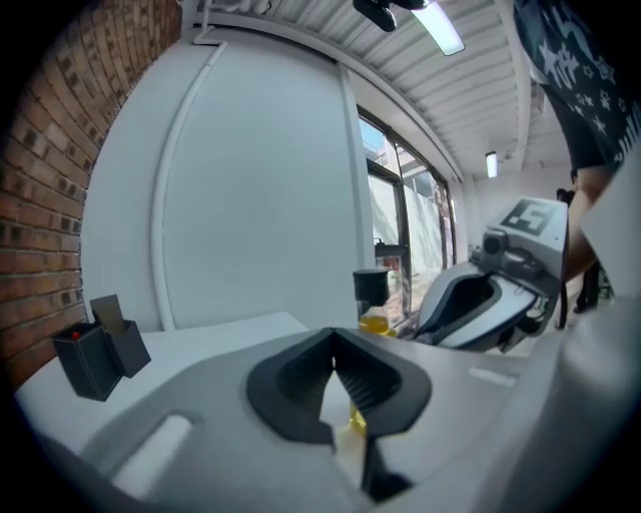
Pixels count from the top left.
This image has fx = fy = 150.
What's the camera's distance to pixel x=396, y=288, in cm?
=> About 144.3 centimetres.
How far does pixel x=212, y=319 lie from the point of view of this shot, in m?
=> About 0.427 metres.
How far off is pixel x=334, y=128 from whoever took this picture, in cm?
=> About 72.4 centimetres.
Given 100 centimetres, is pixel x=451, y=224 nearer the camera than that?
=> No.
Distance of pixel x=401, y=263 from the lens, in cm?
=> About 149.0 centimetres.
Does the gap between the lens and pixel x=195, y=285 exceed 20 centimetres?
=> Yes.
